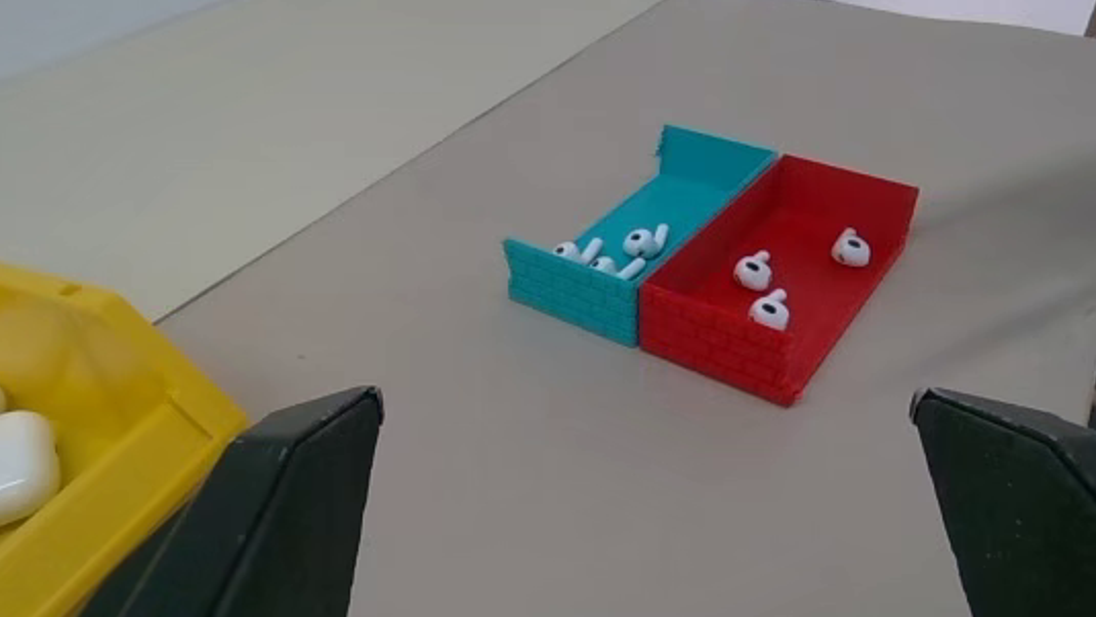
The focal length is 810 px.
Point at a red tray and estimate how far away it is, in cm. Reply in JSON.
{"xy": [793, 212], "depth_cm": 42.3}
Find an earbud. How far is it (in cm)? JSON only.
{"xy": [752, 273], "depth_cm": 37.5}
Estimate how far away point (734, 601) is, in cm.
25.8
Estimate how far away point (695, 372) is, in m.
0.341
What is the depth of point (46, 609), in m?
0.241
